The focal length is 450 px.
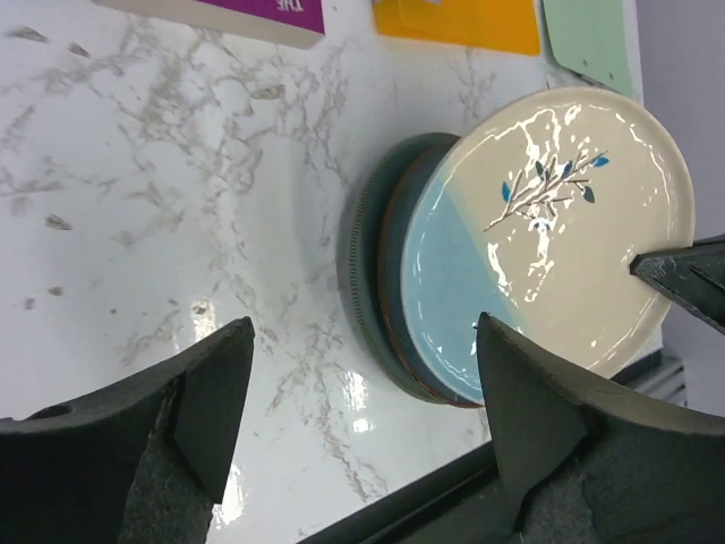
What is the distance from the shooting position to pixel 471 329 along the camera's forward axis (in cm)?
27.4

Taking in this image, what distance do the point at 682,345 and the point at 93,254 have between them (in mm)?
844

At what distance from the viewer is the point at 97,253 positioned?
0.23 metres

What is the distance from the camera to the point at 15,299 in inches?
8.16

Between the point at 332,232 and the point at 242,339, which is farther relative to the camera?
the point at 332,232

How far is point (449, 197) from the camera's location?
248mm

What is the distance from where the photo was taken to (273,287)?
0.948ft

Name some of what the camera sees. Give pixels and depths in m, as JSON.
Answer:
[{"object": "grey plate", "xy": [351, 261], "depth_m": 0.300}]

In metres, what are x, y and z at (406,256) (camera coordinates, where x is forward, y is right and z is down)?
(0.237, 0.020, -0.009)

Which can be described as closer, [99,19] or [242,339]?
[242,339]

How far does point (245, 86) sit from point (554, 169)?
0.653 ft

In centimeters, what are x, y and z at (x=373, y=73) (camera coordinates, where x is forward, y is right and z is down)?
(34.6, 0.3, -15.7)

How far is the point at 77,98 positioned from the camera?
22.5 centimetres

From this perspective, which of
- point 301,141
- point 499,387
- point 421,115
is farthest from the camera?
point 421,115

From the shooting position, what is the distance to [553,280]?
291 millimetres

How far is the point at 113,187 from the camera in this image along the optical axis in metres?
0.23

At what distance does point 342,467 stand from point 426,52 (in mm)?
344

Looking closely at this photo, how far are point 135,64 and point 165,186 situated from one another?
6.8 cm
